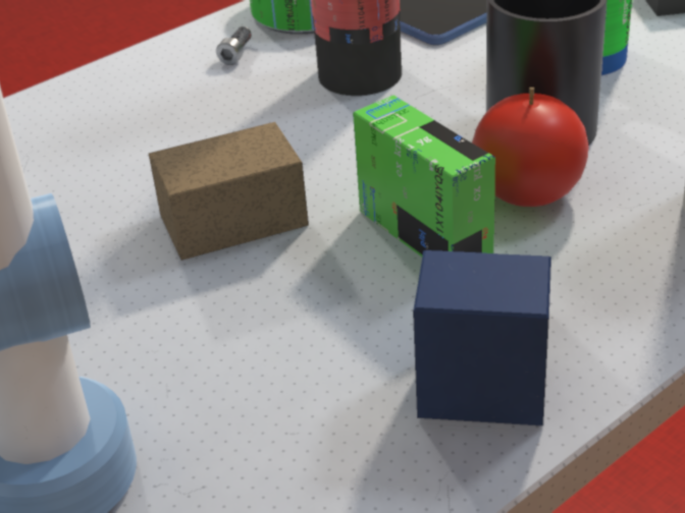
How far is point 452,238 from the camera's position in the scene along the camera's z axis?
650 mm

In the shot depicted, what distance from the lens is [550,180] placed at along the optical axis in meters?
0.684

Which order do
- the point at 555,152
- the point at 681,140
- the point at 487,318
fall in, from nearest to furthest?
the point at 487,318
the point at 555,152
the point at 681,140

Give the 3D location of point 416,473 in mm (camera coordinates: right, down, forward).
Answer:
(34, 101, 558)

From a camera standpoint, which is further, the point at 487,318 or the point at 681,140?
the point at 681,140

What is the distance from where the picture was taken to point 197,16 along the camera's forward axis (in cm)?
255.7

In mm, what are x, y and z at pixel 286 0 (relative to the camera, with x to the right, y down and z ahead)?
(-41, -190, 894)

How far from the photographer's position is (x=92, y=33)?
2526mm

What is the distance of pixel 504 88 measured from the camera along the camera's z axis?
2.435ft

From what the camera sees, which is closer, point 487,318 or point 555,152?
point 487,318

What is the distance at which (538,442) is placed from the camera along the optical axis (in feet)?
1.865

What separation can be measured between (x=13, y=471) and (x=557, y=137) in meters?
0.343

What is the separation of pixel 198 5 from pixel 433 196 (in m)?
2.047

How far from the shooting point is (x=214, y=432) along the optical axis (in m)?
0.589

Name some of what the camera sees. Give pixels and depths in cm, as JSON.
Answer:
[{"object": "bolt", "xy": [233, 46], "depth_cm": 87.0}, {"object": "block", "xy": [481, 337], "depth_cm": 54.6}, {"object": "box", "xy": [229, 189], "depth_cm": 68.3}]

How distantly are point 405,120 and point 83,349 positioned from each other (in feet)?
0.704

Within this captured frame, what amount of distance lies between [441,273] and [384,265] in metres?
0.125

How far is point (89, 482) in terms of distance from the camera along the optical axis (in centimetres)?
53.1
